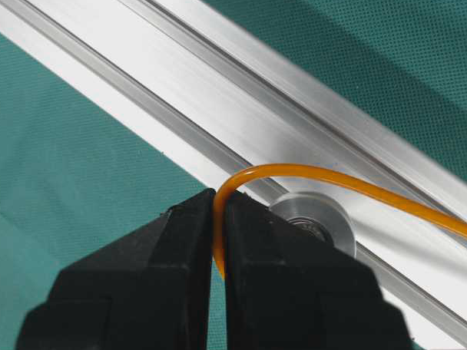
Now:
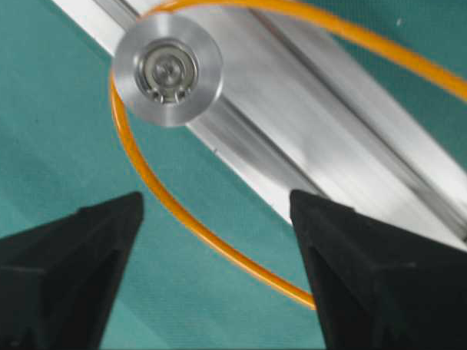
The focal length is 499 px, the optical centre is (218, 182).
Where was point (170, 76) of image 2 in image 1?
hidden
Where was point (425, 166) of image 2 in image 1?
out of view
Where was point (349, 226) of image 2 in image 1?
on the gripper
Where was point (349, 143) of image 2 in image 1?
out of view
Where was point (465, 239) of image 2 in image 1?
out of view
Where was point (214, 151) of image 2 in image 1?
hidden
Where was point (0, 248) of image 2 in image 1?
on the gripper
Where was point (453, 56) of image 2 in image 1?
out of view
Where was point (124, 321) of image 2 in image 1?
out of view
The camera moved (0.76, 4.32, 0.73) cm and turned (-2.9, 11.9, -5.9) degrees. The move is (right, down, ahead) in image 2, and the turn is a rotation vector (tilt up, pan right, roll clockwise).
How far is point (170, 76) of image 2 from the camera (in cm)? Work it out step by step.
In image 1: hidden, so can't triangulate
Depth by eye ~ 14.3 cm
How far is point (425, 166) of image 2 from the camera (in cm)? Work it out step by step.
In image 1: out of view, so can't triangulate
Depth by eye ~ 18.6 cm
